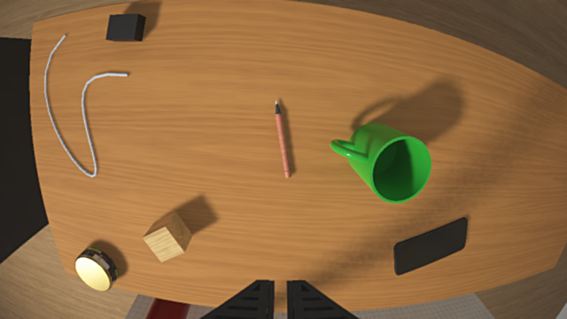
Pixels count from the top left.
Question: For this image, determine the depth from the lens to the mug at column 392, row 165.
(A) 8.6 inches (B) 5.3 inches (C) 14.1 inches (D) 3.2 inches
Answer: C

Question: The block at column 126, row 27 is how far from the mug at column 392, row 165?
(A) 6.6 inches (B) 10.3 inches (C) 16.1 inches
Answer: C

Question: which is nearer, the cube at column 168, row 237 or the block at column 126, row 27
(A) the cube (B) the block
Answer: B

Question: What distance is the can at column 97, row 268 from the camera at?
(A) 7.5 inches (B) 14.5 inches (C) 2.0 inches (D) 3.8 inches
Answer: B

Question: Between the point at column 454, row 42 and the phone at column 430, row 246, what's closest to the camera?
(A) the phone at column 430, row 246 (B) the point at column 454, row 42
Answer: B

